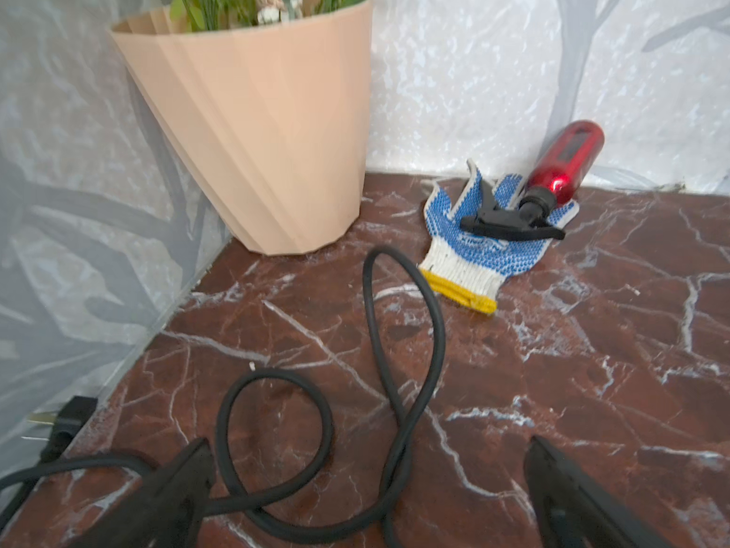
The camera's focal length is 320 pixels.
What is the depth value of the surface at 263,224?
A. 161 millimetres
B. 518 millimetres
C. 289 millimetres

C

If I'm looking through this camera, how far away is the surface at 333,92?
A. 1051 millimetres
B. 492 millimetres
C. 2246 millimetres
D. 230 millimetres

D

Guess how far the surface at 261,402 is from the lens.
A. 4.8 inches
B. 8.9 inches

B

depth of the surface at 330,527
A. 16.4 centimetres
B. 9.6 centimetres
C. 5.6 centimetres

A

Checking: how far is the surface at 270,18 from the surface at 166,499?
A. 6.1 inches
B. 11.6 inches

B

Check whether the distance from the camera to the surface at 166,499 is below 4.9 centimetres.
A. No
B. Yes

A

